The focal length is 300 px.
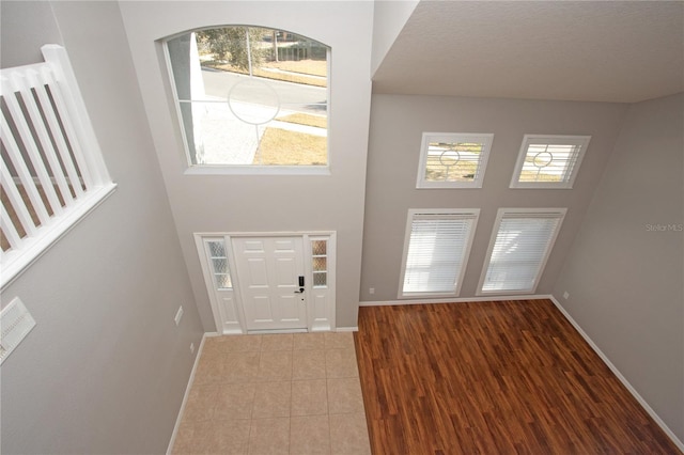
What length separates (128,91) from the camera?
9.73ft

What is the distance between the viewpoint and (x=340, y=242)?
14.0 feet

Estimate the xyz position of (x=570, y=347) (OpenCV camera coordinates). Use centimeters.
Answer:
(370, 195, 485)

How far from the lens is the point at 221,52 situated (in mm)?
3275

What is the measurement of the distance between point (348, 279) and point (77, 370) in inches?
125

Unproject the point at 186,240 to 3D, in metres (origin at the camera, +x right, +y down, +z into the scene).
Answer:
(-2.09, 0.18, 4.02)

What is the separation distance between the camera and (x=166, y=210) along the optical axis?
3658 mm

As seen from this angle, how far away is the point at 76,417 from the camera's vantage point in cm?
210

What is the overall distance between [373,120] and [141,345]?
370cm

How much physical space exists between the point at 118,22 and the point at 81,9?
0.52m

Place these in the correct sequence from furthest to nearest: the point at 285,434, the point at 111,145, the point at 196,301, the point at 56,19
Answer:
the point at 196,301 → the point at 285,434 → the point at 111,145 → the point at 56,19

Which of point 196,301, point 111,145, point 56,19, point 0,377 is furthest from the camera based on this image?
point 196,301

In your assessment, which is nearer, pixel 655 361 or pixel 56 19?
pixel 56 19

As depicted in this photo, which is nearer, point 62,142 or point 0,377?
point 0,377

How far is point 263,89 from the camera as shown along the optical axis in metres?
3.45

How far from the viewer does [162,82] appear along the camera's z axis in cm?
317

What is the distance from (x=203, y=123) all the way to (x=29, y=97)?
181 cm

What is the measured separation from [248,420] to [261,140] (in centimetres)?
351

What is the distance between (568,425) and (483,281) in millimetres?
2293

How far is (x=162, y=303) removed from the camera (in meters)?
3.47

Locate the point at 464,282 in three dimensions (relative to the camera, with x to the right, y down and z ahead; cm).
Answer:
(224, 101, 547)

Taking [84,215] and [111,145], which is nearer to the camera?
[84,215]

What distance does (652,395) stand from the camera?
395cm
